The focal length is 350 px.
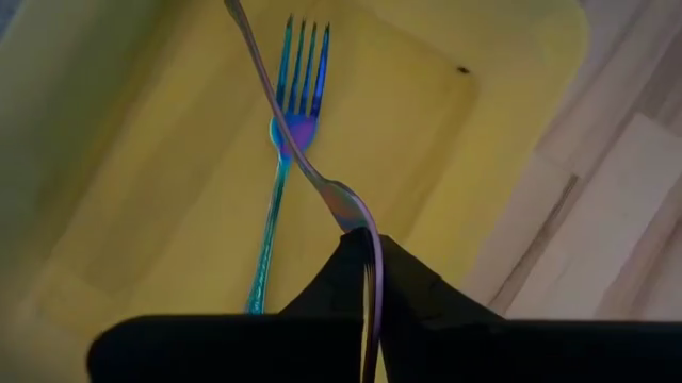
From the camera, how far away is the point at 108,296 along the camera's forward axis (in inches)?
7.24

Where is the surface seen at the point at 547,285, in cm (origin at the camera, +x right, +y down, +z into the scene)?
(11.5, 5.1, 19.3)

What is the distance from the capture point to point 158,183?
18.4cm

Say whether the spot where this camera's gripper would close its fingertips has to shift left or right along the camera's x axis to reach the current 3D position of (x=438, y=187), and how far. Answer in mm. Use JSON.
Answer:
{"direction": "right", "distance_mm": 42}

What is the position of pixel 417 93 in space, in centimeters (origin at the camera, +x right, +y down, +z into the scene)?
(4.0, -5.6, 18.9)

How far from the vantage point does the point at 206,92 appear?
0.184m

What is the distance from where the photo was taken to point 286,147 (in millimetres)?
186

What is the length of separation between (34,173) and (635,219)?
1.085 feet

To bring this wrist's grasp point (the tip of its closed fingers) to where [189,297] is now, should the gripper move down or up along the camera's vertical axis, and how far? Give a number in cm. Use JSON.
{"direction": "down", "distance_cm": 3.6}

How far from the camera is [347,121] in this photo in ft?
0.614

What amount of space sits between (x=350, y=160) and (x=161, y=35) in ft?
0.395

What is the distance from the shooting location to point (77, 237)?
0.599 ft

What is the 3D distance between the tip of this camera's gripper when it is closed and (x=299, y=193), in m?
0.087

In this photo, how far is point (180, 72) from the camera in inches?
7.21

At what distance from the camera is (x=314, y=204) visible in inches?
7.36

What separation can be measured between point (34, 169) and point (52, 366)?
4.11 inches

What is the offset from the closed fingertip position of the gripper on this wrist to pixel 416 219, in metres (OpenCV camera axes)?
(0.030, -0.005, 0.080)

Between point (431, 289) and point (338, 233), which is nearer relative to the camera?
point (431, 289)

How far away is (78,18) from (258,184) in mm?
127

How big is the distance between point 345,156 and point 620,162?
0.515 feet

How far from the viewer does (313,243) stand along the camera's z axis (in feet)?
0.615

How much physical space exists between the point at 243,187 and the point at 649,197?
0.229 m

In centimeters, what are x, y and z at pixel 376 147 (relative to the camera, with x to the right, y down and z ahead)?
(1.8, -2.6, 18.8)
